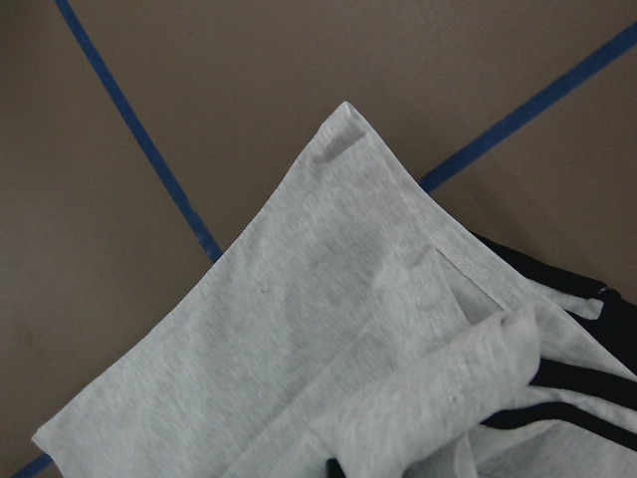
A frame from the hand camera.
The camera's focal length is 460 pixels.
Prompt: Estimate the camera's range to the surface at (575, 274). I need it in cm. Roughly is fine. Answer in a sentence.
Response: The distance from the camera to the surface at (575, 274) is 24 centimeters.

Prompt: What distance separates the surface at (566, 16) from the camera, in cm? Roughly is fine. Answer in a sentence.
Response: From the viewpoint of this photo, the surface at (566, 16) is 25 centimeters away.

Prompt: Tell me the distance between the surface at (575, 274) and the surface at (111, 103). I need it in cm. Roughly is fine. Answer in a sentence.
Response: In the real scene, the surface at (575, 274) and the surface at (111, 103) are separated by 33 centimeters, point to point.

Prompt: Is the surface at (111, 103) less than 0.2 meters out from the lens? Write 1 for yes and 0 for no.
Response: 0

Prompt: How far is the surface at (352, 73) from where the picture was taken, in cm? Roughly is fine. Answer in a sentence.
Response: The depth of the surface at (352, 73) is 29 centimeters.

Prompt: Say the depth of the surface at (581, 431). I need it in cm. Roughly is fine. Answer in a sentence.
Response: The distance between the lens and the surface at (581, 431) is 23 centimeters.

